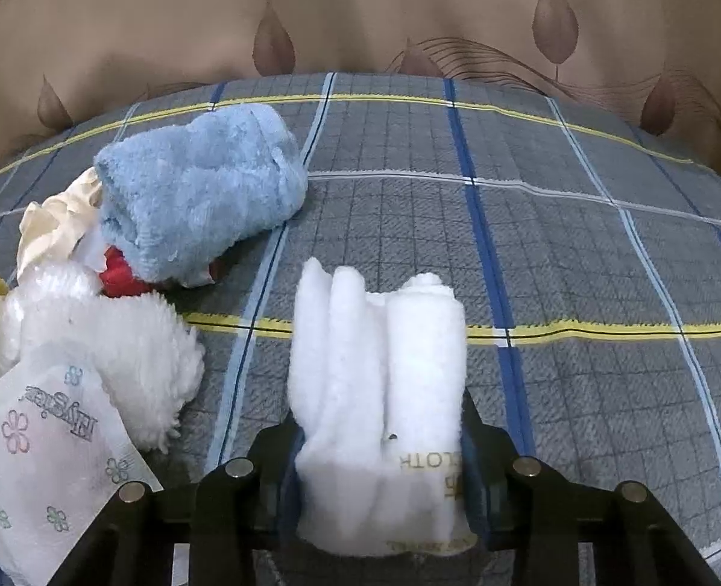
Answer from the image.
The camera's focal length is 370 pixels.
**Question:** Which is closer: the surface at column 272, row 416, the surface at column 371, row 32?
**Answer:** surface at column 272, row 416

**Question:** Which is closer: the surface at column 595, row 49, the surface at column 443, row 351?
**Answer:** surface at column 443, row 351

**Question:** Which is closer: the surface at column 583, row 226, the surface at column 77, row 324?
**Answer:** surface at column 77, row 324

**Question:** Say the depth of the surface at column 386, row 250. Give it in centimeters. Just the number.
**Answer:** 17.3

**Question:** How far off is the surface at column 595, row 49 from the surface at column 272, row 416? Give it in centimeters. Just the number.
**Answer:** 41.0

